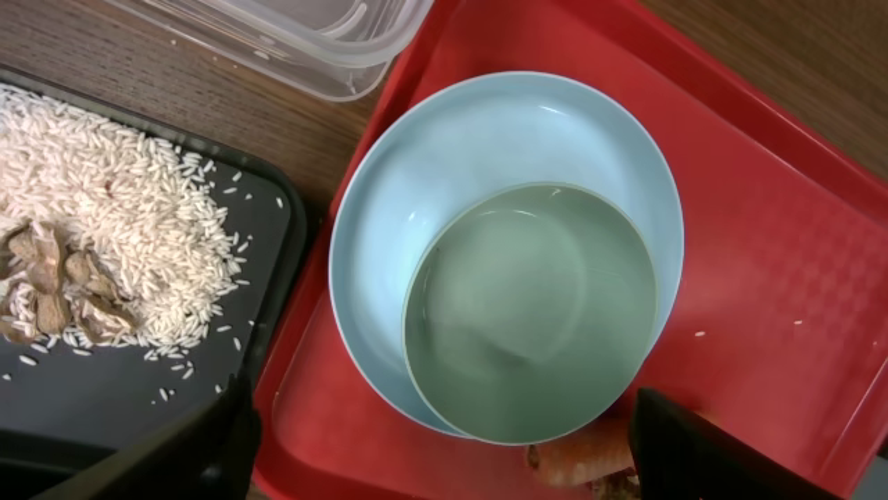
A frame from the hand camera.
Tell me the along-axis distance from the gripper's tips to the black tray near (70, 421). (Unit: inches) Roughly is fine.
3
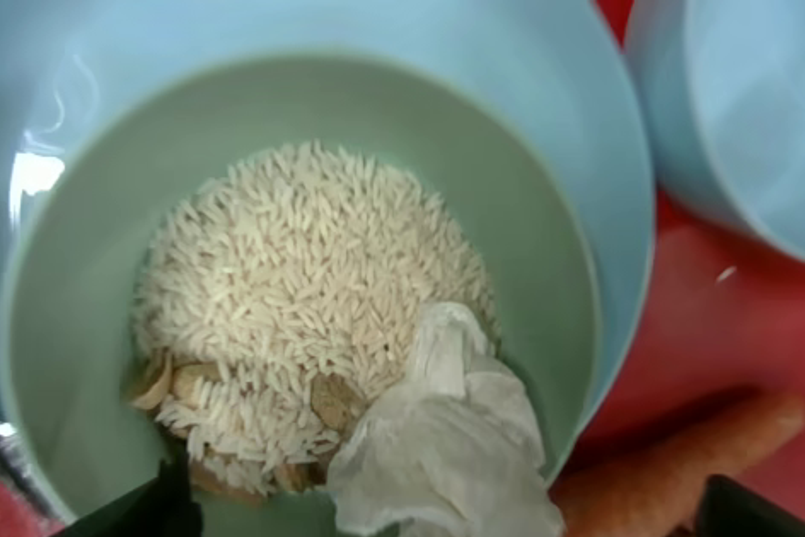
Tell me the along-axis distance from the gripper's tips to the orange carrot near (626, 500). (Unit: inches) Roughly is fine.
2
